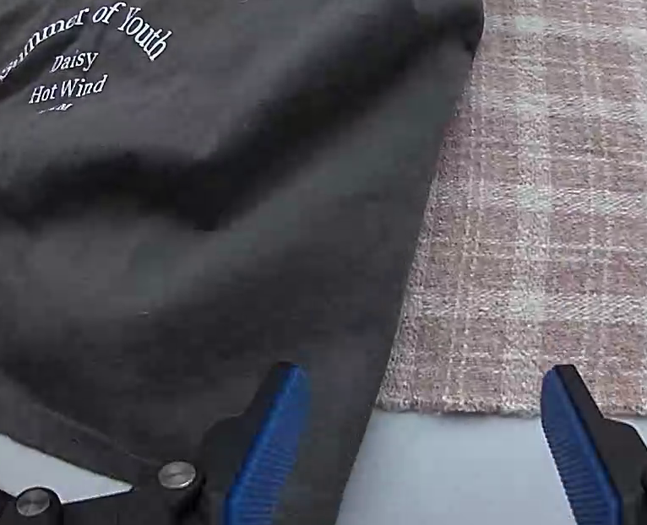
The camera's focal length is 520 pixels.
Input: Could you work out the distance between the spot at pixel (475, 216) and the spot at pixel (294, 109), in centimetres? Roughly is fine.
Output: Roughly 7 cm.
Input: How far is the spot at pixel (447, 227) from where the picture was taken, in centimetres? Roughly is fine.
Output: Roughly 16 cm.
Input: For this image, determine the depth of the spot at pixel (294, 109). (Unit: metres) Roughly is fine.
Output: Roughly 0.17 m.
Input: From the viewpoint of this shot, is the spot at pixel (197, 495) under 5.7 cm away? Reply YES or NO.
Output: NO.
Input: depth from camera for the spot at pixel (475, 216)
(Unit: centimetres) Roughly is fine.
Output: Roughly 16 cm.
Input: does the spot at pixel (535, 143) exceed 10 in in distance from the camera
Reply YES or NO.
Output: NO.
